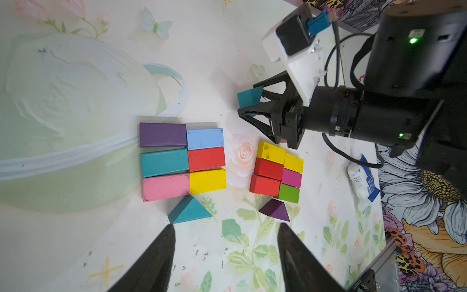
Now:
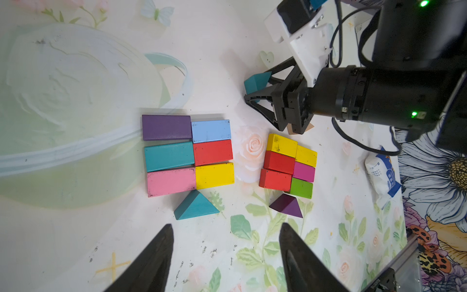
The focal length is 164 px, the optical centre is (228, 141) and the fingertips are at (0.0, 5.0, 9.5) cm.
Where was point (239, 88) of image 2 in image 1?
[232, 98]
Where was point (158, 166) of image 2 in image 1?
[153, 172]
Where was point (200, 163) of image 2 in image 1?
[194, 170]
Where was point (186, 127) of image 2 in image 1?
[182, 135]
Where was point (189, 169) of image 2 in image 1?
[183, 175]
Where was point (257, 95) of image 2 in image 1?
[253, 110]
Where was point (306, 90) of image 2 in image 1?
[302, 109]
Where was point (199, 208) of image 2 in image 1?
[192, 212]
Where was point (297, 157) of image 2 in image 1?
[285, 164]
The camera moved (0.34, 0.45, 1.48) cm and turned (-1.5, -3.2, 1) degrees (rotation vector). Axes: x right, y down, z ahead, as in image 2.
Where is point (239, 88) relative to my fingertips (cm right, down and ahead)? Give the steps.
In image 1: (232, 98)
Lens distortion: small
With the camera's turn undone = (232, 98) rotated by (1.5, 3.2, -1) degrees = (240, 93)
Shift in y = 93 - 88 = 5 px, too small to triangulate
Estimated depth ≈ 28.3 cm
Right of the camera ≈ 2.0 cm
Down from the camera ≈ -8.6 cm
Offset = (right, down, depth) - fingertips = (2.0, -8.6, 28.3) - (0.0, 5.0, 9.5) = (2.0, -13.6, 18.8) cm
Is that point where the fingertips would close? no
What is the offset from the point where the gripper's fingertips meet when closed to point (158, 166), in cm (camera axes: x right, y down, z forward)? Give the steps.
In image 1: (153, 172)
Lens distortion: small
With the camera's turn undone = (153, 172) rotated by (1.5, 3.2, -1) degrees = (165, 168)
Shift in x = 165 - 158 = 7 px, too small to triangulate
Estimated depth ≈ 20.5 cm
Right of the camera ≈ -8.8 cm
Down from the camera ≈ 2.9 cm
Offset = (right, down, depth) - fingertips = (-8.8, 2.9, 20.5) - (0.0, 5.0, 9.5) = (-8.8, -2.1, 11.0) cm
Is that point where the fingertips would close? no
